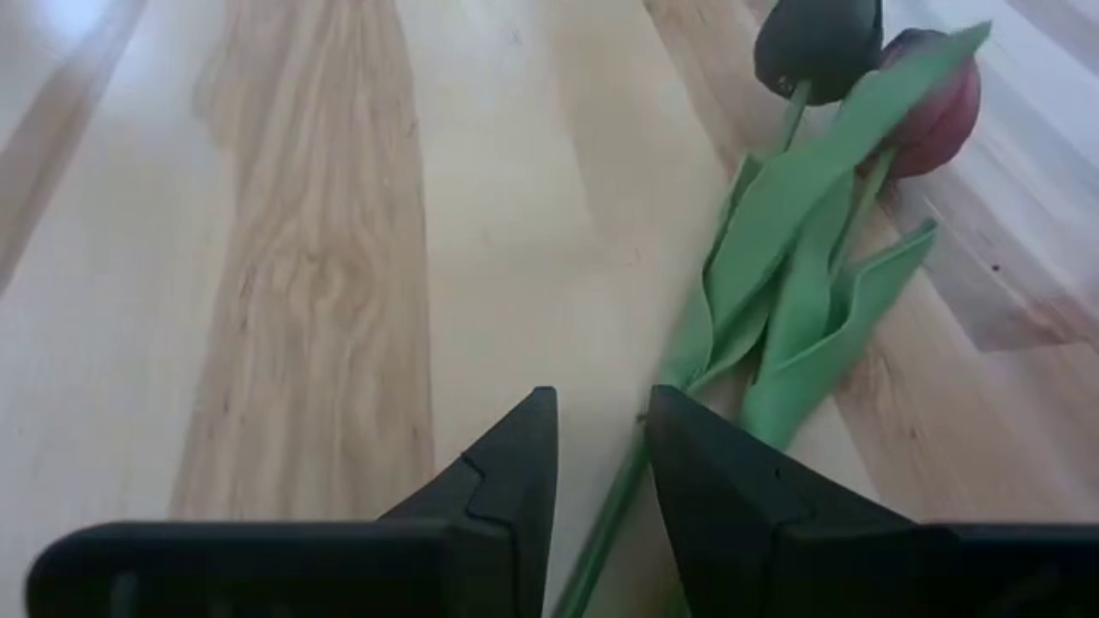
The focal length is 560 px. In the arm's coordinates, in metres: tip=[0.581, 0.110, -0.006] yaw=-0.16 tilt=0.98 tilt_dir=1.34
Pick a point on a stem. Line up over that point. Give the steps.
Stem: pixel (617, 490)
Where the gripper would land: (600, 416)
Offset right in the picture ≈ 0.002 m
Offset up in the picture ≈ -0.015 m
Picture right, in the arm's axes = (cos(yaw), sin(yaw)) = (cos(-0.16), sin(-0.16)) = (0.987, -0.159)
Picture up, in the arm's axes = (-sin(yaw), cos(yaw)) = (0.159, 0.987)
Move = offset right · picture right + offset up · picture up = 0.002 · (0.987, -0.159) + (-0.015) · (0.159, 0.987) = (0.000, -0.015) m
Goal = tip + move = (0.581, 0.110) + (0.000, -0.015) = (0.581, 0.095) m
Distance to move = √(0.000² + (-0.015)²) = 0.015 m
Lined up before the move (within 0.02 m)? 0.015 < 0.02, so yes
